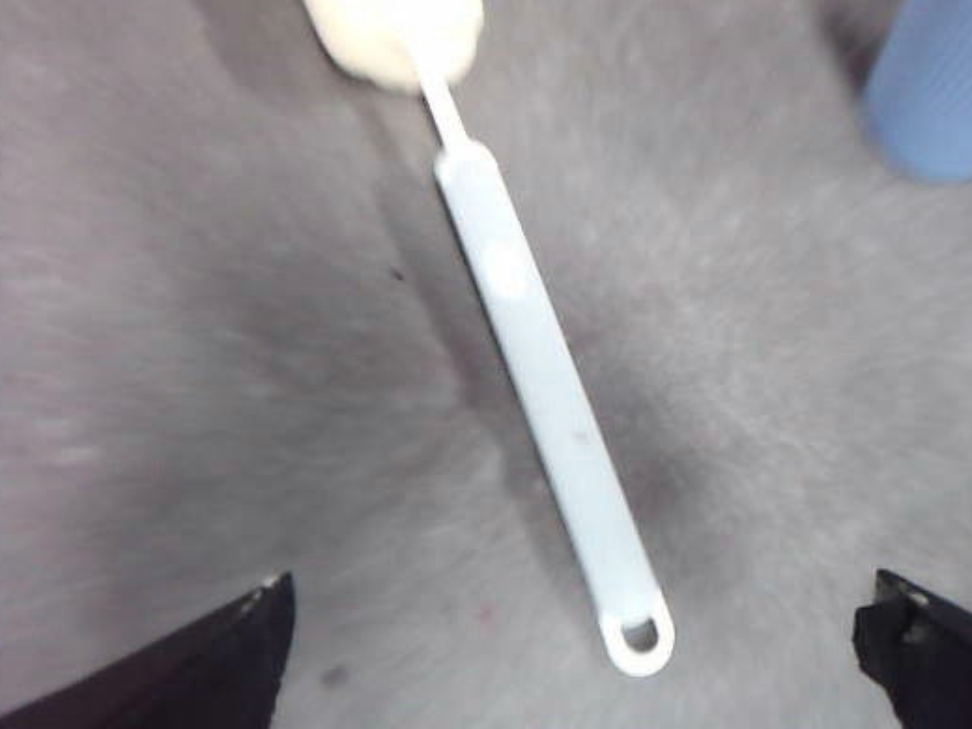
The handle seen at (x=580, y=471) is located 12.0 centimeters from the end effector's fingertips.
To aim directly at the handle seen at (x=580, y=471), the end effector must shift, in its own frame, down.
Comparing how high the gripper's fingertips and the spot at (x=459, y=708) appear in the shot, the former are higher.
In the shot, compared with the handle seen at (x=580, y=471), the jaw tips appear lower.
